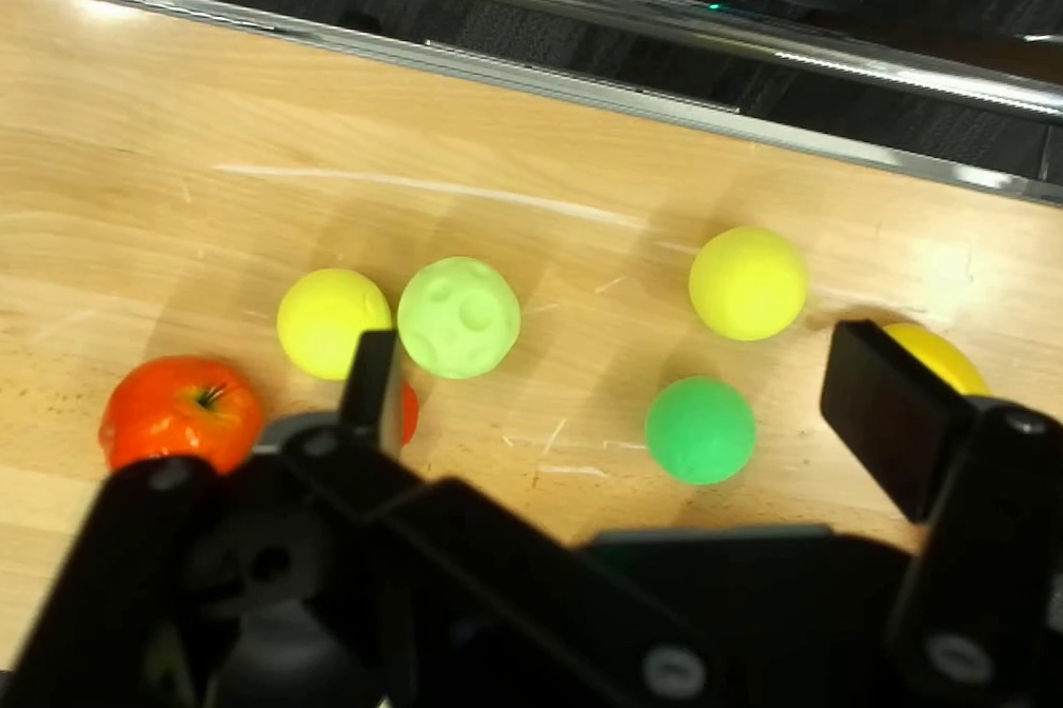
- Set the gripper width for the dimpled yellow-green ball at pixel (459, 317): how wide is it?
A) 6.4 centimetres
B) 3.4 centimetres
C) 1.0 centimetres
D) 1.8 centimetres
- A)
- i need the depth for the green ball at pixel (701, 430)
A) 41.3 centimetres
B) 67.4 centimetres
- A)
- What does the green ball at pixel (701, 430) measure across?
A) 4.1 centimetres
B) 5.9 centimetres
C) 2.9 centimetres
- B)
